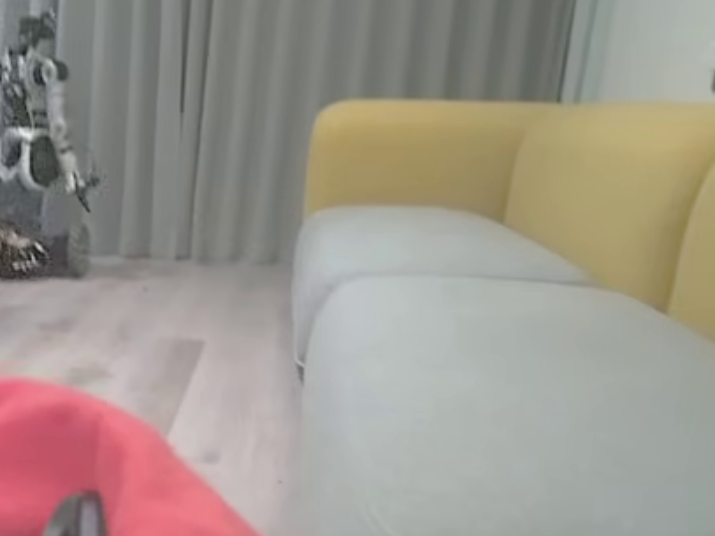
When pixel (273, 129) and pixel (624, 69) are compared by distance to the camera, the closer is pixel (624, 69).
The distance between the camera and pixel (666, 364) comes out to 115cm.
Comparing pixel (144, 71) and pixel (631, 271), the more distant object is pixel (144, 71).
As the crow flies, pixel (610, 210) to pixel (624, 69) is 124cm.
